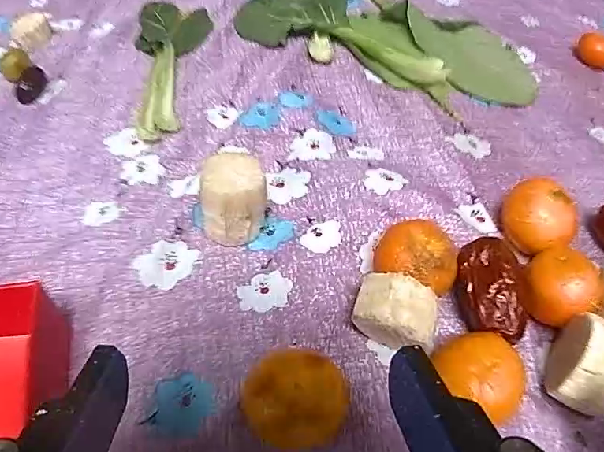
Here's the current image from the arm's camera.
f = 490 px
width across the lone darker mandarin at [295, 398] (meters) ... 0.034
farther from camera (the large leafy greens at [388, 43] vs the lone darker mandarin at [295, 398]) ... large leafy greens
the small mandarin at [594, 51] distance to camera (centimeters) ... 30.2
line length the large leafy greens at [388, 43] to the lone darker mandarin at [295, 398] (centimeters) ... 24.0
